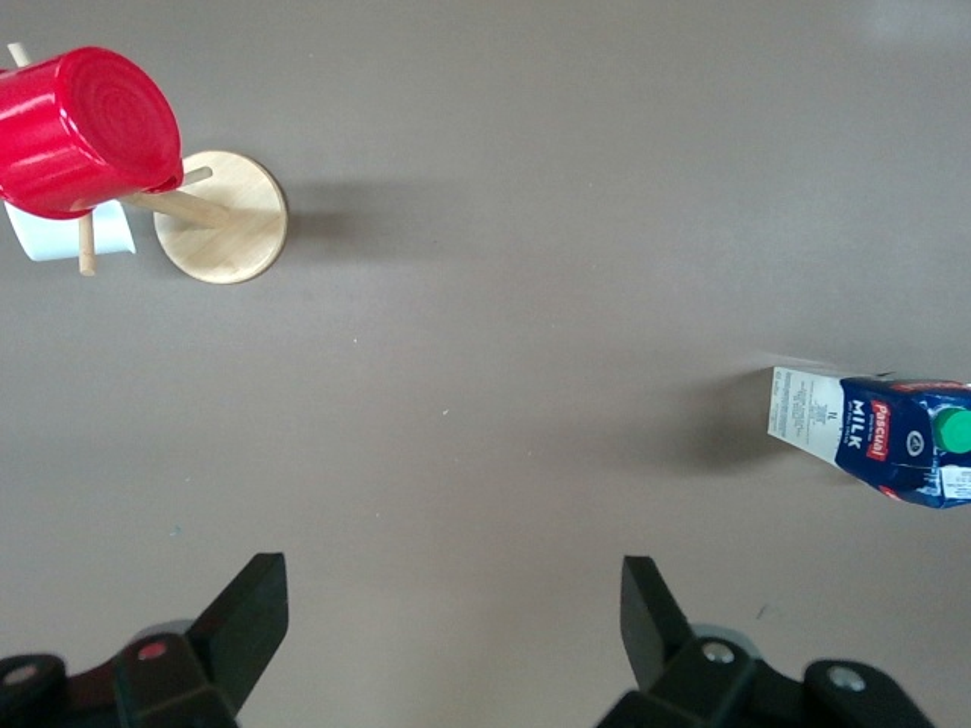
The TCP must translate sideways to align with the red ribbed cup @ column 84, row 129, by 18 centimetres to the left.
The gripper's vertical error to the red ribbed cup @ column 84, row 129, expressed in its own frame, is 16 centimetres up.
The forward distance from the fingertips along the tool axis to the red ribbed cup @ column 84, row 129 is 12 centimetres.
